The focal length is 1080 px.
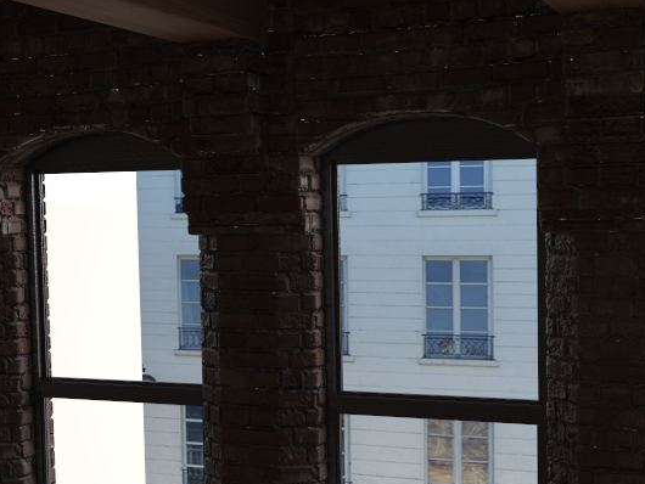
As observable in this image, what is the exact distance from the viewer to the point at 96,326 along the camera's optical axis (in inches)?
193

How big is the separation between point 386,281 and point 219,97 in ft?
3.15

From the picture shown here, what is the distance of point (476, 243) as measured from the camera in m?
4.13

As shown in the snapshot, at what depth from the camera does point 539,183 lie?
3.77 m

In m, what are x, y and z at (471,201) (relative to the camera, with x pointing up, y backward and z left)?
(0.16, -4.13, -0.57)

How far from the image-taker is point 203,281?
14.7 feet

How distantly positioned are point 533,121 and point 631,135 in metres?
0.37

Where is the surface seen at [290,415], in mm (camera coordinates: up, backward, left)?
(-691, -4302, 126)

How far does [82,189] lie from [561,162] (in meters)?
2.23

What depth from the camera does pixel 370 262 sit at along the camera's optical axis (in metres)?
4.32

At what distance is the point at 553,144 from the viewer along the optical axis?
148 inches

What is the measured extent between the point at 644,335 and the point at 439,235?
3.00 feet

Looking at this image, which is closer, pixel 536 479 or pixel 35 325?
pixel 536 479

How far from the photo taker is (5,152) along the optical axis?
4783 millimetres

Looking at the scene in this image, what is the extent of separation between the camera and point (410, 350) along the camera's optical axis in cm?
426

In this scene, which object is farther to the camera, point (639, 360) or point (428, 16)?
point (428, 16)

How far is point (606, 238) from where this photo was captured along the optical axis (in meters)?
3.71

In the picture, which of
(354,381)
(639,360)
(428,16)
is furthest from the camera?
(354,381)

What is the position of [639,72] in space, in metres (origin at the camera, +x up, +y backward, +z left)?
(0.55, -3.44, -1.03)

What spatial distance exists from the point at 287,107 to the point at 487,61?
811 mm

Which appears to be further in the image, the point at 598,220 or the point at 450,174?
the point at 450,174

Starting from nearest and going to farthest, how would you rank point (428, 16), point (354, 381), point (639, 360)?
1. point (639, 360)
2. point (428, 16)
3. point (354, 381)

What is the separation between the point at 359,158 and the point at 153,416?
4.84 ft
